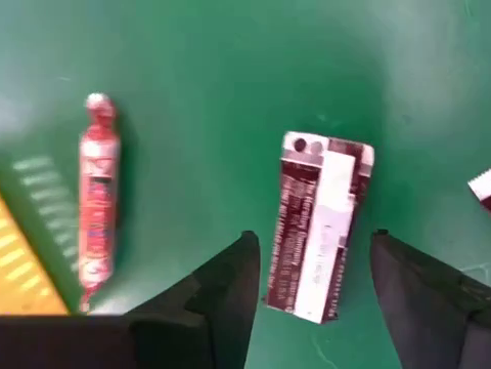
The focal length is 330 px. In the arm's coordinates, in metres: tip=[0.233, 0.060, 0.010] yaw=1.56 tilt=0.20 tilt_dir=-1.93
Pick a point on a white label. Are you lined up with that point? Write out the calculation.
White label: at (321, 195)
Spot straight below the gripper: (319, 236)
Error right in the image ~ 0.000 m
Error up in the image ~ 0.014 m
Image right, in the arm's axes = (cos(yaw), sin(yaw)) = (cos(1.56), sin(1.56)) = (0.011, 1.000)
Image up, in the arm's axes = (-sin(yaw), cos(yaw)) = (-1.000, 0.011)
Move = error right * image right + error up * image up = 0.000 * (0.011, 1.000) + 0.014 * (-1.000, 0.011) = (-0.014, 0.000) m
Goal = tip + move = (0.233, 0.060) + (-0.014, 0.000) = (0.219, 0.060) m
Length of the move = sqrt((-0.014)**2 + 0.000**2) = 0.014 m
Lined up (within 0.02 m)? 0.014 < 0.02, so yes
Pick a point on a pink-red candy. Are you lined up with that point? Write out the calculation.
Pink-red candy: at (99, 214)
Spot straight below the gripper: (319, 236)
Error right in the image ~ -0.086 m
Error up in the image ~ 0.003 m
Image right, in the arm's axes = (cos(yaw), sin(yaw)) = (cos(1.56), sin(1.56)) = (0.011, 1.000)
Image up, in the arm's axes = (-sin(yaw), cos(yaw)) = (-1.000, 0.011)
Move = error right * image right + error up * image up = -0.086 * (0.011, 1.000) + 0.003 * (-1.000, 0.011) = (-0.004, -0.086) m
Goal = tip + move = (0.233, 0.060) + (-0.004, -0.086) = (0.229, -0.026) m
Length of the move = sqrt((-0.004)**2 + (-0.086)**2) = 0.086 m
Lined up (within 0.02 m)? 0.086 >= 0.02, so no
